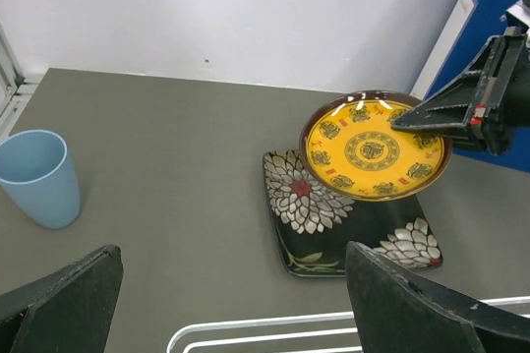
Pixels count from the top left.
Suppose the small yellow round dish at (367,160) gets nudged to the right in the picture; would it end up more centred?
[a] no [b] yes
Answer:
a
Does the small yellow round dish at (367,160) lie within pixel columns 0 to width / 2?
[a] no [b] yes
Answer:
a
